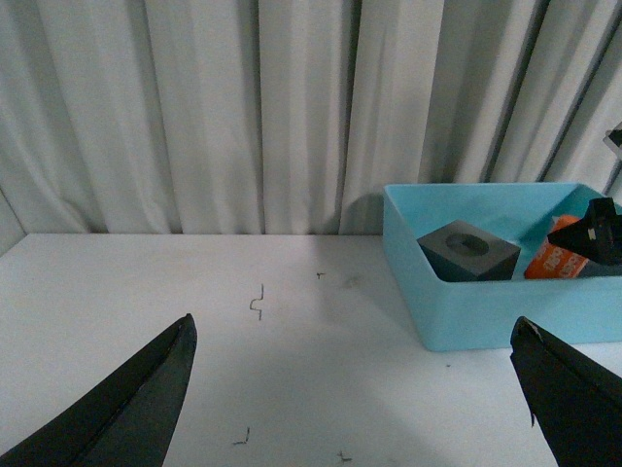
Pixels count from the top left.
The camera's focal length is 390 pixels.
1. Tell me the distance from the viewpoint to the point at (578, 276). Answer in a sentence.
In this image, the depth of the point at (578, 276) is roughly 46.9 cm.
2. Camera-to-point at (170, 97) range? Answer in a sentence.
The distance from the camera to the point at (170, 97) is 50.5 cm.
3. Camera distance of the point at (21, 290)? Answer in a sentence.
The estimated depth of the point at (21, 290) from the camera is 51.1 cm.
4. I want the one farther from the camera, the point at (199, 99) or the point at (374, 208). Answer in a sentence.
Comparing the point at (199, 99) with the point at (374, 208), the object at greater depth is the point at (374, 208).
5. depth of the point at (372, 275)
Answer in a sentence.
The distance between the lens and the point at (372, 275) is 54.9 cm.
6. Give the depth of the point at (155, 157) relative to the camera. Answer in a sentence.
In this image, the depth of the point at (155, 157) is roughly 56.6 cm.
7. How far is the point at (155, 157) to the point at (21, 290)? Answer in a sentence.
The estimated distance from the point at (21, 290) to the point at (155, 157) is 25.2 cm.
